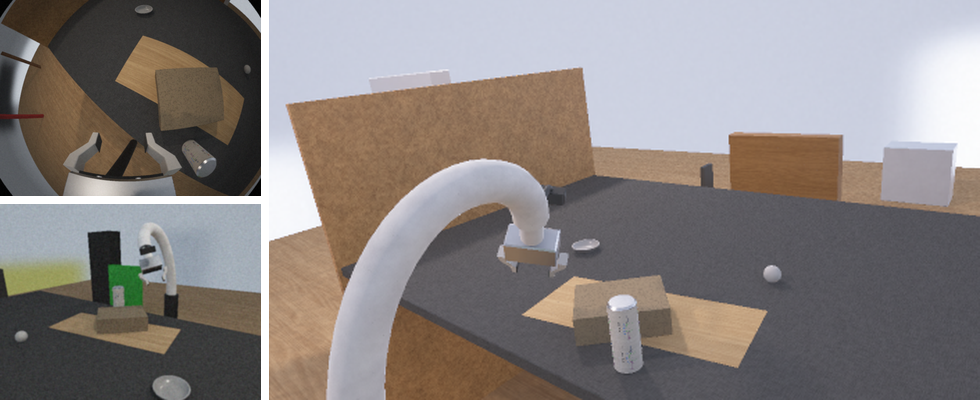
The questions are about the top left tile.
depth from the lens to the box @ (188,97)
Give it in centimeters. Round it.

roughly 20 centimeters

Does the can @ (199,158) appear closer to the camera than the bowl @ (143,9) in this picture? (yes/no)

yes

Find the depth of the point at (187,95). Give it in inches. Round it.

roughly 8 inches

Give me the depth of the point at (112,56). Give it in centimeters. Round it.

roughly 32 centimeters

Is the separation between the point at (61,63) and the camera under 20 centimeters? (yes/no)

no

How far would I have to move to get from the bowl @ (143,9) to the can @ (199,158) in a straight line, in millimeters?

roughly 585 millimeters

